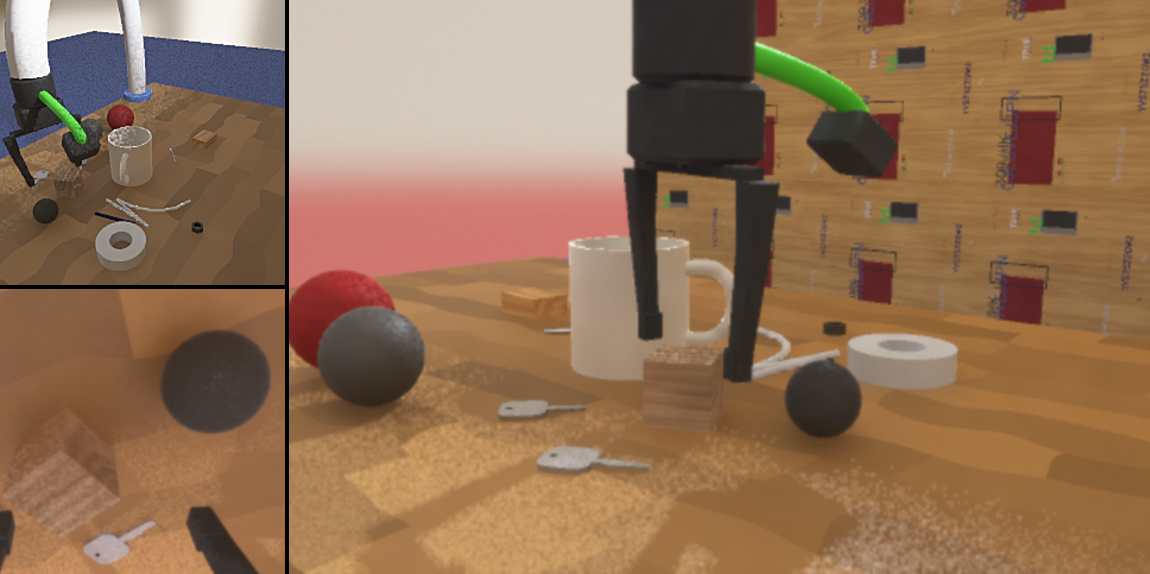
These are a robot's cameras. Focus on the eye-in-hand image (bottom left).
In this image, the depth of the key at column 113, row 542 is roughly 20.5 centimeters.
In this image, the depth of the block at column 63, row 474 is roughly 12.7 centimeters.
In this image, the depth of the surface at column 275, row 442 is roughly 18.3 centimeters.
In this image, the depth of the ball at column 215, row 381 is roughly 11.6 centimeters.
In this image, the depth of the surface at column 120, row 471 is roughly 17.8 centimeters.
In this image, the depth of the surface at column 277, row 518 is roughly 21.6 centimeters.
